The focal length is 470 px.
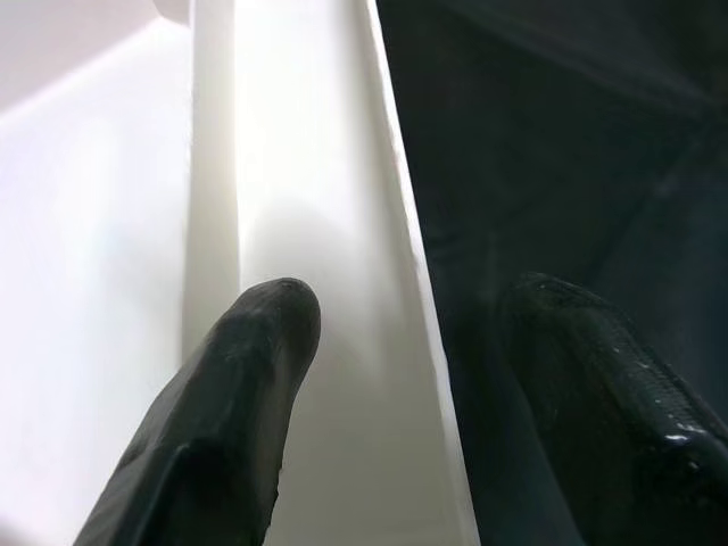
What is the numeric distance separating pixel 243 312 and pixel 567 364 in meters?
0.055

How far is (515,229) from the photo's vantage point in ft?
0.417

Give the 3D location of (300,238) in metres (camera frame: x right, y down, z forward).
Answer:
(-0.025, -0.013, 0.174)

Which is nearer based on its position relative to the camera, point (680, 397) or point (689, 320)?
point (680, 397)

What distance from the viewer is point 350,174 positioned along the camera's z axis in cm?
17.7

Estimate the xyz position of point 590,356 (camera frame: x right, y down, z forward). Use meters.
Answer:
(0.032, 0.012, 0.065)

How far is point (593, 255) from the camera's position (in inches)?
4.67

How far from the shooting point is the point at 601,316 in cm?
7.0

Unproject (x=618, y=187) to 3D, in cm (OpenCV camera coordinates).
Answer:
(6.8, -2.3, 12.4)

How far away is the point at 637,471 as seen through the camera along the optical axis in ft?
0.187

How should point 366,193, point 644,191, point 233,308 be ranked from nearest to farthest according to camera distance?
point 233,308, point 644,191, point 366,193

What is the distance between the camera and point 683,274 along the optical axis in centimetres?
10.9

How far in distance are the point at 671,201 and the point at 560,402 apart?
77mm

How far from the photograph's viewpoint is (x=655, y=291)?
4.30 inches

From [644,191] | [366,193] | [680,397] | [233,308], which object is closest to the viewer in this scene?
[680,397]

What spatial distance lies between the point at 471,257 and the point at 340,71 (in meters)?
0.105

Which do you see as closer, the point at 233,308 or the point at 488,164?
the point at 233,308

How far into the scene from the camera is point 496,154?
0.448 ft

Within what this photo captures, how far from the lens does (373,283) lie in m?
0.157

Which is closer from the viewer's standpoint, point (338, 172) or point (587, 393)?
point (587, 393)

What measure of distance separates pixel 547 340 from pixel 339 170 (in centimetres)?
12.1
